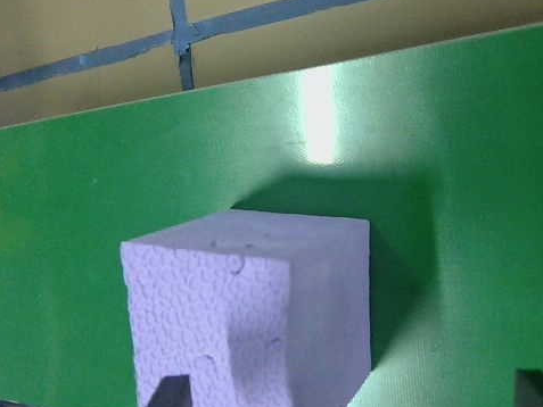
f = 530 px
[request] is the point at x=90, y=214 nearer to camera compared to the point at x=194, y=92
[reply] no
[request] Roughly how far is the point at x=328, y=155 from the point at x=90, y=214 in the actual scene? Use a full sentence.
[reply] The real-world distance between the point at x=328, y=155 and the point at x=90, y=214 is approximately 124 mm.
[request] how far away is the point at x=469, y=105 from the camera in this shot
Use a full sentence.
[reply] From the lens, the point at x=469, y=105 is about 159 mm away.
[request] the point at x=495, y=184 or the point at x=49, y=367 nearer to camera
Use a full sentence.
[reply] Of the point at x=495, y=184 and the point at x=49, y=367, nearest the camera position is the point at x=495, y=184.
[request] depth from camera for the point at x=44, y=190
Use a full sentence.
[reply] The distance from the camera to the point at x=44, y=190 is 263 mm.
